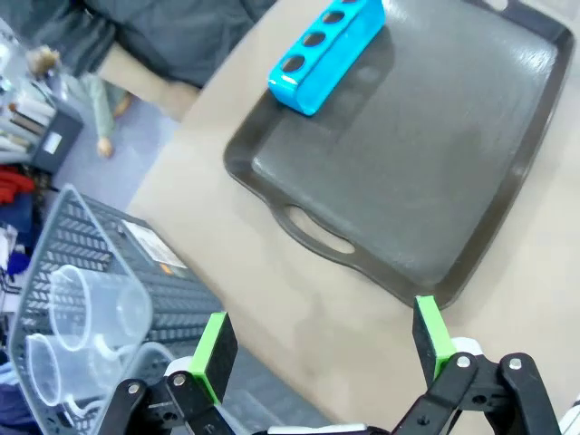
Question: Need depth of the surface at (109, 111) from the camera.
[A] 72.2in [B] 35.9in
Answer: [A]

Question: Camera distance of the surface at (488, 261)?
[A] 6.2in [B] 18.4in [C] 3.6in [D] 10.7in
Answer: [D]

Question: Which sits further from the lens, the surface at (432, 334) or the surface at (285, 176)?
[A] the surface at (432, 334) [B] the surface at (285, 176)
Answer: [B]

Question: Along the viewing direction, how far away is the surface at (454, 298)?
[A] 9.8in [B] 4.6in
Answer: [A]

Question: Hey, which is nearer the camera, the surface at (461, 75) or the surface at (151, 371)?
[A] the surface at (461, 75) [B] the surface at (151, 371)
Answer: [B]

